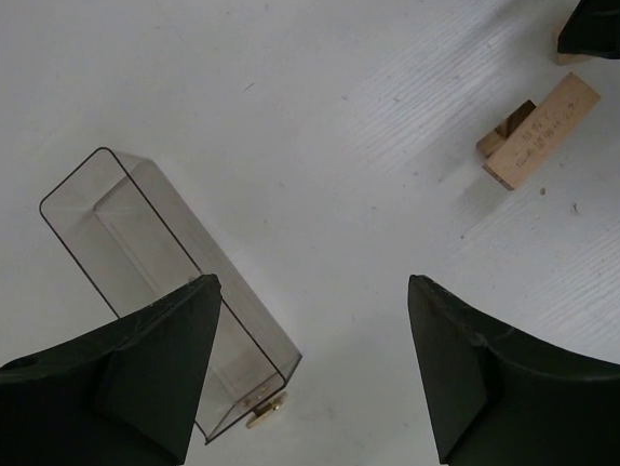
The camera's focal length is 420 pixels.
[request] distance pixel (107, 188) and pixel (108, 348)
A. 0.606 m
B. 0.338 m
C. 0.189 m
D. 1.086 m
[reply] B. 0.338 m
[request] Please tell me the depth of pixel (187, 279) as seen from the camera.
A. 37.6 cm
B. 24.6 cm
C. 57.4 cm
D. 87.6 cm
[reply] A. 37.6 cm
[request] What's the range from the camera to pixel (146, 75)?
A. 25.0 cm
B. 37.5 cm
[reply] B. 37.5 cm
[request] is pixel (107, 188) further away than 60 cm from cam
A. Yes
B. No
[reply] B. No
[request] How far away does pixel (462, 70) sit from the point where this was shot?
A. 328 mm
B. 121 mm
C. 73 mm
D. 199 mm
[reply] A. 328 mm
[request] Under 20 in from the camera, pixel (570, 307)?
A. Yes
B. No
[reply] A. Yes
